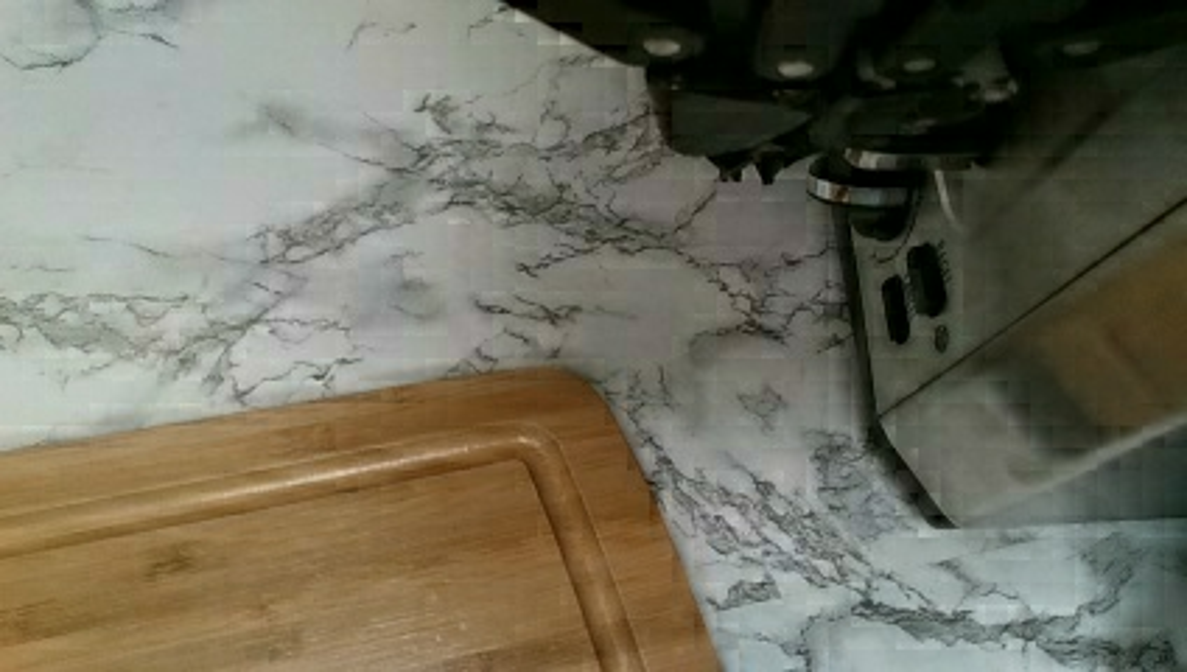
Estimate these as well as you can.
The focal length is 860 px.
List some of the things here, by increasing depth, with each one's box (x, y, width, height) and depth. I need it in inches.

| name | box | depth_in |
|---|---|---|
| stainless steel toaster | [812, 48, 375, 478] | 6.2 |
| wooden cutting board | [0, 370, 717, 302] | 8.1 |

